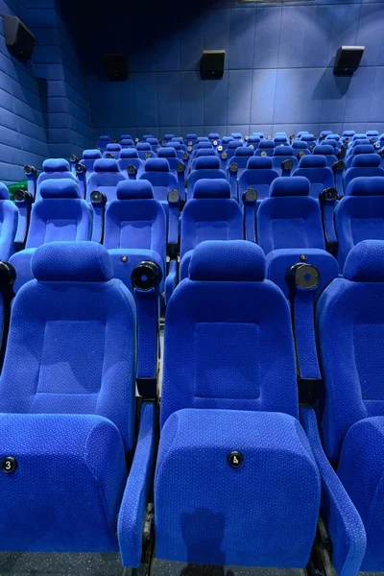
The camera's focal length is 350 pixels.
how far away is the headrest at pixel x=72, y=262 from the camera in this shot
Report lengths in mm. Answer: 1401 mm.
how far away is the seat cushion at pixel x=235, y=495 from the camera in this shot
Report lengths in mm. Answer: 1023 mm.
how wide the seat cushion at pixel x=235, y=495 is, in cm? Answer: 50.1 cm.
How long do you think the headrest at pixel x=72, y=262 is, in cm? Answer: 32.2 cm.
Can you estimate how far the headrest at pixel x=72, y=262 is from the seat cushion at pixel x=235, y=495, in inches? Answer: 39.3 in.
